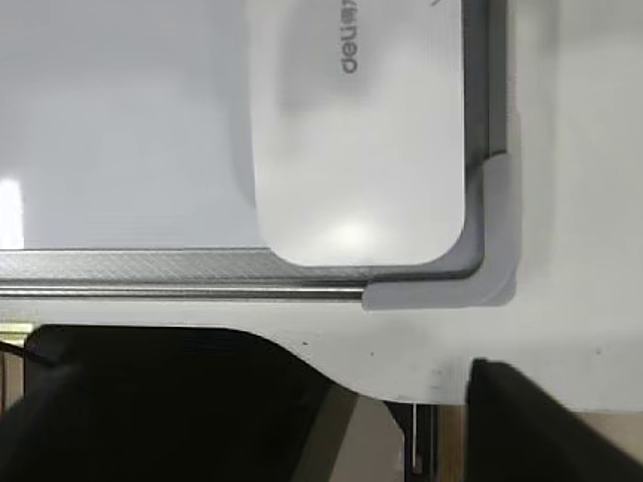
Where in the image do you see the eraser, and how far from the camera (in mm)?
[367, 93], 210 mm

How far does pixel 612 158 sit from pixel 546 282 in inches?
1.75

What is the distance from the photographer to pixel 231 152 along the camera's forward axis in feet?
0.82

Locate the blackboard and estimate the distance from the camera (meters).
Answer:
(26, 106), 0.262 meters

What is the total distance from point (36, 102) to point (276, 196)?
0.10 m

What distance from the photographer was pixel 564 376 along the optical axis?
0.822 ft

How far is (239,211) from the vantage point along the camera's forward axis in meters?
0.25

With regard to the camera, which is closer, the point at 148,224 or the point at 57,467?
the point at 57,467

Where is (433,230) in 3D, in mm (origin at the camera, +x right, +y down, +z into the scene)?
(32, -3, 214)

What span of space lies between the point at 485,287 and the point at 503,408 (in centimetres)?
13.5

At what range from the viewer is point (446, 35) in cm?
20.5

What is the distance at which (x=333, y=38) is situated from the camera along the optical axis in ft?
0.69

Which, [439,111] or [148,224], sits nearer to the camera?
[439,111]

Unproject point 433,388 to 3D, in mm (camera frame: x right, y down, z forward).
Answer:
(39, 52, 258)

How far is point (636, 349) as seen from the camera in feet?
0.81

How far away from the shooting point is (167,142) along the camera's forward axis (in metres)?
0.25

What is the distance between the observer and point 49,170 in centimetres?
26.2

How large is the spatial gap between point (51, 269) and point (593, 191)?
190mm

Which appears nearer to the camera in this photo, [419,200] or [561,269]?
[419,200]
